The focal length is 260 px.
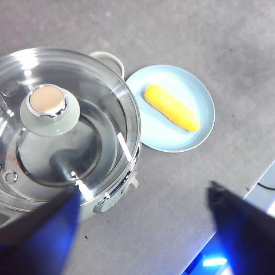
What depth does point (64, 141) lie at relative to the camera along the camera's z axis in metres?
0.453

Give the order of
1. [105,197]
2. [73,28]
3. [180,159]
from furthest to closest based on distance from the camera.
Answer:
1. [73,28]
2. [180,159]
3. [105,197]

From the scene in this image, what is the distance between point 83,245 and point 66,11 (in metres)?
0.638

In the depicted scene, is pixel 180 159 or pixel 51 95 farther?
pixel 180 159

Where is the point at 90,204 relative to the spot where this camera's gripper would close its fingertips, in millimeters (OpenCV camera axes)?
(-64, 58, 201)

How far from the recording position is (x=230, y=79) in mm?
605

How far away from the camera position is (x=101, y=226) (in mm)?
87

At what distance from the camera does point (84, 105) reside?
0.454m

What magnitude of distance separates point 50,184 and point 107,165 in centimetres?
9.4

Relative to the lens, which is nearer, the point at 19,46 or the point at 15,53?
the point at 15,53

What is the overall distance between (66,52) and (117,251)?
328mm

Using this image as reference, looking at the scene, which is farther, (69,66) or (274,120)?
(274,120)

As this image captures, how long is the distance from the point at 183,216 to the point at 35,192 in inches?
14.26

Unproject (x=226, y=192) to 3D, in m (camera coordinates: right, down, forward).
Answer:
(0.035, 0.021, 0.101)

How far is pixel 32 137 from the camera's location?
0.445 m

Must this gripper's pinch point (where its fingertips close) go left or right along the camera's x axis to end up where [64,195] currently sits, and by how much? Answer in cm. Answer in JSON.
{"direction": "left", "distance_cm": 3.3}

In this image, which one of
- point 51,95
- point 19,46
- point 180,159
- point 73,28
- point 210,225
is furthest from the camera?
point 73,28

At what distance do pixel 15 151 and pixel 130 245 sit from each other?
245 mm

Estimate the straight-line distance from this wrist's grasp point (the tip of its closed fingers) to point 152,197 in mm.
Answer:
354

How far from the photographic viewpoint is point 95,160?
1.488 ft

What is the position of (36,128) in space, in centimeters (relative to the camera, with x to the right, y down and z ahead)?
(-12.3, -1.0, 32.3)

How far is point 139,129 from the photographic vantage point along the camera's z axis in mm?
375

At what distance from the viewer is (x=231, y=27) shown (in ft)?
2.196

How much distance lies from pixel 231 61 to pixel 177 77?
0.157 metres

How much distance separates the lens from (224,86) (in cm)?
59.5

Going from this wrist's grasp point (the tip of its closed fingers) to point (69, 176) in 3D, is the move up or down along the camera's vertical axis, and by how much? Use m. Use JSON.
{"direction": "down", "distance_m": 0.037}

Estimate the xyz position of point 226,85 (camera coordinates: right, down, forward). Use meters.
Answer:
(0.204, -0.120, 0.596)
